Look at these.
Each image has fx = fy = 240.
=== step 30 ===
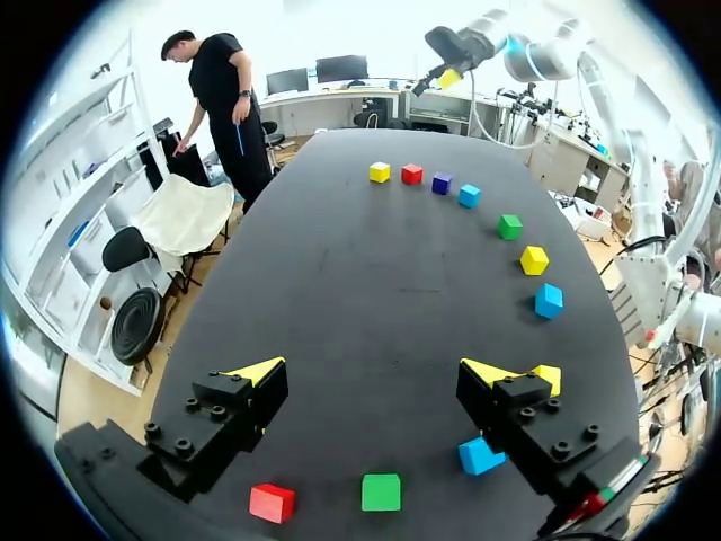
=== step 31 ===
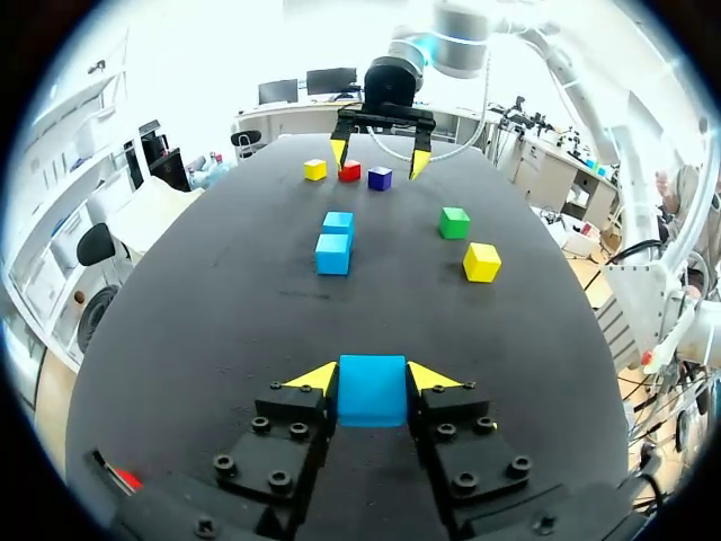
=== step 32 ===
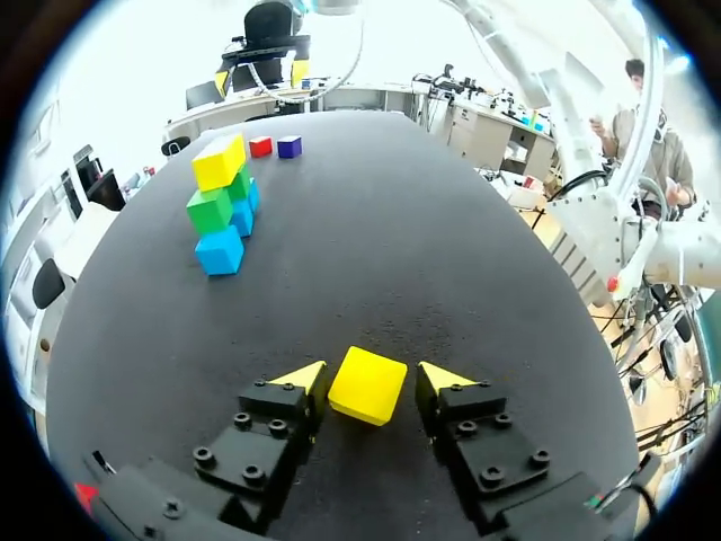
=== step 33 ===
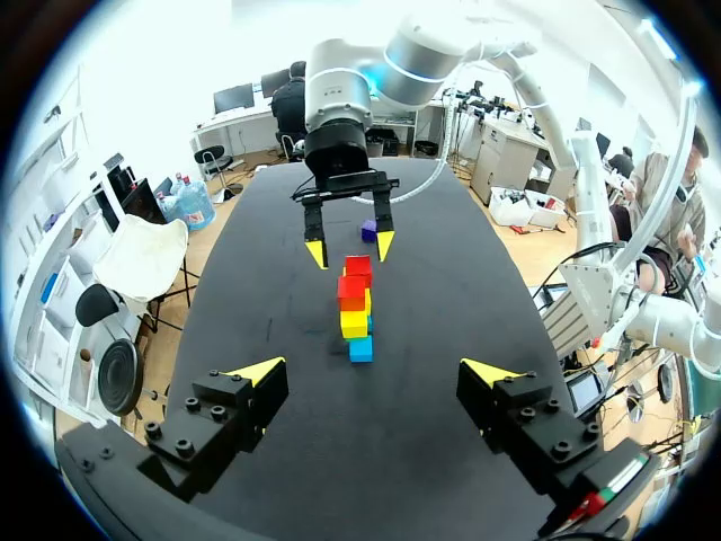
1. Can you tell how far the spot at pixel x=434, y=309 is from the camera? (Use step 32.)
170 mm
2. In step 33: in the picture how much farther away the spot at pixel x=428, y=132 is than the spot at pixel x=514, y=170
929 mm
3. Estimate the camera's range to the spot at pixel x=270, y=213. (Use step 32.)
237 mm
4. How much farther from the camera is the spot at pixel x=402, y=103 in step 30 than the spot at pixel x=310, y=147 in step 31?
1411 mm
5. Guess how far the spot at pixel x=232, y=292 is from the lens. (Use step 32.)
167 mm
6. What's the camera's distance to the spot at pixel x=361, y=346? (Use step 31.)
188 mm
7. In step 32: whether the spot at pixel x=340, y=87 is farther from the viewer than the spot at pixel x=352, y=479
Yes
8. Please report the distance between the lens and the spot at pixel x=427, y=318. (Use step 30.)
261 mm
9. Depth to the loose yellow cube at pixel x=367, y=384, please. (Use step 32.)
102 mm
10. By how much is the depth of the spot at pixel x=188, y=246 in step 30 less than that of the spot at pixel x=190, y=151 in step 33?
988 mm
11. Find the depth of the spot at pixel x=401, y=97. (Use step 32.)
2291 mm
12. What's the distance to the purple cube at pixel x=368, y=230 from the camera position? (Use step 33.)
470 mm
